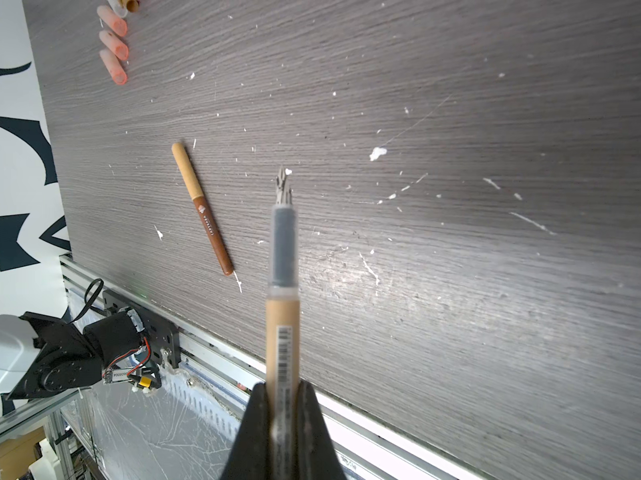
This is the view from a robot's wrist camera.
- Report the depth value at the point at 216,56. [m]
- 0.227 metres
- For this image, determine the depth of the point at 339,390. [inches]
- 9.4 inches
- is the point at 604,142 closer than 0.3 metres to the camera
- yes
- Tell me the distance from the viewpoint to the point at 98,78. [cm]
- 32.0 centimetres
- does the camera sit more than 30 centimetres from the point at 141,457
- yes
